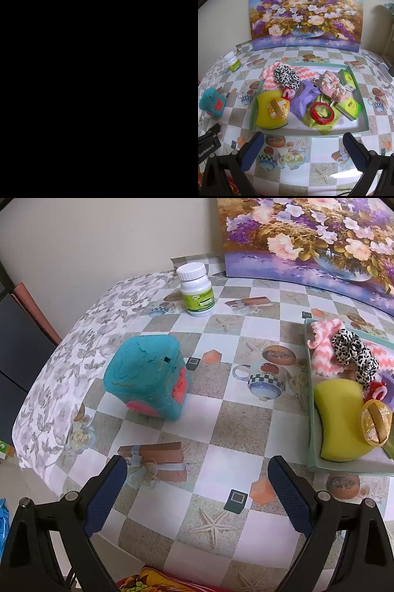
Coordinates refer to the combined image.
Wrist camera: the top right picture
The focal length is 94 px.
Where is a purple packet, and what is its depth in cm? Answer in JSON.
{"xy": [304, 100], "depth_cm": 22.4}
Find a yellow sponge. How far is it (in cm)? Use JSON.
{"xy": [265, 110], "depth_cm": 21.2}
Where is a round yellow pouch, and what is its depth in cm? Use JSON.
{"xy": [278, 109], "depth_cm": 18.9}
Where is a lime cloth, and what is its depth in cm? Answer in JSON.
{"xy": [323, 126], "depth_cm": 21.2}
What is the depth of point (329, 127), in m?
0.211
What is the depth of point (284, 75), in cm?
23.3
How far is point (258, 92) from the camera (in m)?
0.250
